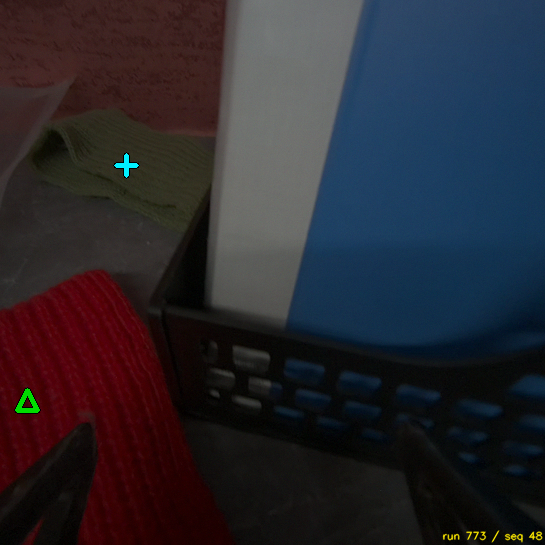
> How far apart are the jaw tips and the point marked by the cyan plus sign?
About 28.1 centimetres.
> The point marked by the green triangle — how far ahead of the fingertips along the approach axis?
The point marked by the green triangle is 4.5 centimetres ahead.
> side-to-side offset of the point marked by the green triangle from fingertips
Close to 10.9 centimetres to the left.
